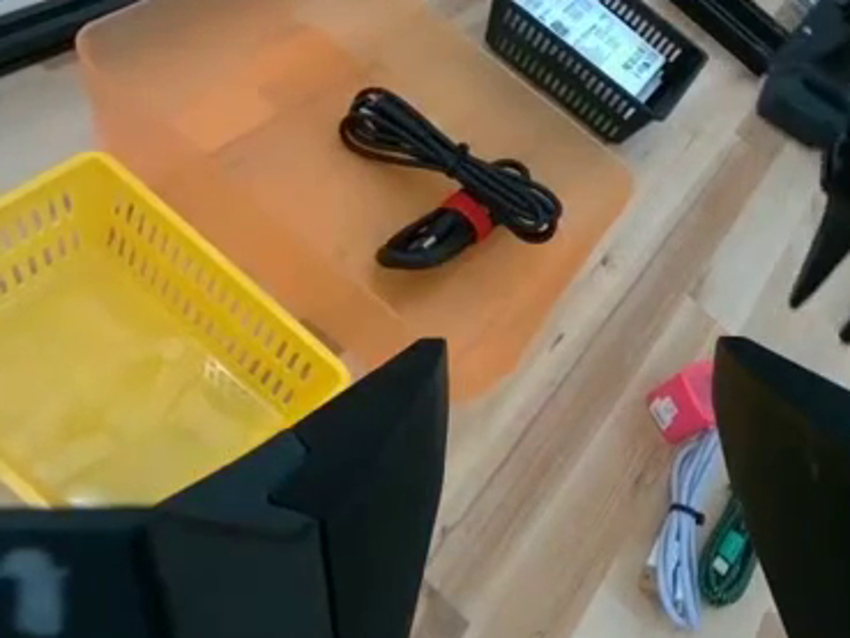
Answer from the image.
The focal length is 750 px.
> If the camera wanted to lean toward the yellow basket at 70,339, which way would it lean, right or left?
Left
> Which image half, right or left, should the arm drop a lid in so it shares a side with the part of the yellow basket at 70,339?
Left
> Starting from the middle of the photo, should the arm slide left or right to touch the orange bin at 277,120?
Left
